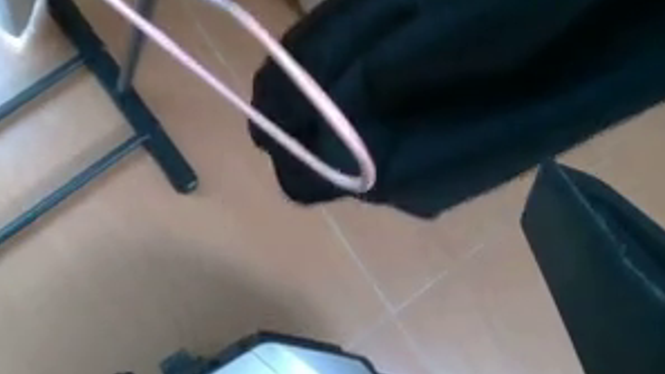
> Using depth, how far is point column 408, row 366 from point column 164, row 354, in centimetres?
About 44.5cm apart.
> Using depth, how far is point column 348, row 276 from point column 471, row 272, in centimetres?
About 24.0cm apart.
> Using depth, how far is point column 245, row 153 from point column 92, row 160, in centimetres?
About 26.4cm apart.
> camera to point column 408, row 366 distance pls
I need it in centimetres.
Around 135.5cm.
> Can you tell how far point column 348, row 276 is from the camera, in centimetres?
The camera is 132.8cm from point column 348, row 276.
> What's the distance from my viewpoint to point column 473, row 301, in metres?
Looks like 1.406m.
